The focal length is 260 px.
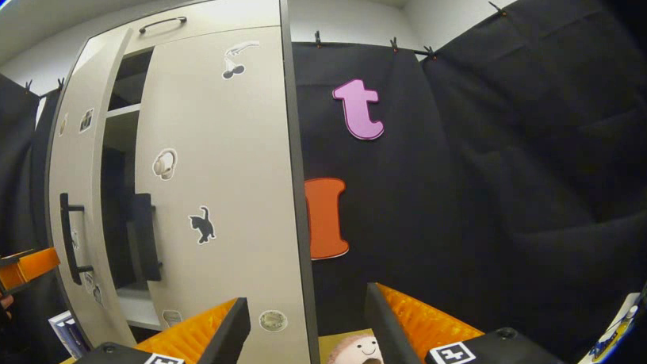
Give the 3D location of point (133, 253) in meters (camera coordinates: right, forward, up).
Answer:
(-0.575, 0.588, -0.248)

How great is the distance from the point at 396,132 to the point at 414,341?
3.139 feet

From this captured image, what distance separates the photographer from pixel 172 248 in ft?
1.021

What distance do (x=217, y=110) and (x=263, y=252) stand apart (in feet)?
0.815

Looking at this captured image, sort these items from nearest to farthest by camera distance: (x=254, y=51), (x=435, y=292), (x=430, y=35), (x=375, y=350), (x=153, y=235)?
1. (x=153, y=235)
2. (x=254, y=51)
3. (x=375, y=350)
4. (x=435, y=292)
5. (x=430, y=35)

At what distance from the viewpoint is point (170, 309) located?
0.299 metres

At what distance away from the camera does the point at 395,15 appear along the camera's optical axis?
5.106 feet

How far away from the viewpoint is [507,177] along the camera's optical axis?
2.372ft

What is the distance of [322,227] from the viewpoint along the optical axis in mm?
905

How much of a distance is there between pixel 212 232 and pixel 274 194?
10.9 centimetres

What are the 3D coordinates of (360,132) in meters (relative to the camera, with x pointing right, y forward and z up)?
(0.142, 0.943, 0.211)

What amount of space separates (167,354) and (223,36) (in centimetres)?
49.7

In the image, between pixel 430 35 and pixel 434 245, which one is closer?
pixel 434 245

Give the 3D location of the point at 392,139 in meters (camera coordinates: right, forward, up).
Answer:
(0.273, 0.953, 0.189)

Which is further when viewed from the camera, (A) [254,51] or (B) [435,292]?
(B) [435,292]

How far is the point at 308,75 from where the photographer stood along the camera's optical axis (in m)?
0.945

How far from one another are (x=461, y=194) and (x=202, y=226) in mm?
940

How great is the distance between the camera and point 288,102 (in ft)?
1.203

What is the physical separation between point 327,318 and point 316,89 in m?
1.029

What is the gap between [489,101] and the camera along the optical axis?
75.3cm

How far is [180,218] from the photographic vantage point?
1.046ft

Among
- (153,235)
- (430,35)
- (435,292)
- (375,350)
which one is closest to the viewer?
(153,235)

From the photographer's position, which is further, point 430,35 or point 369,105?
point 430,35
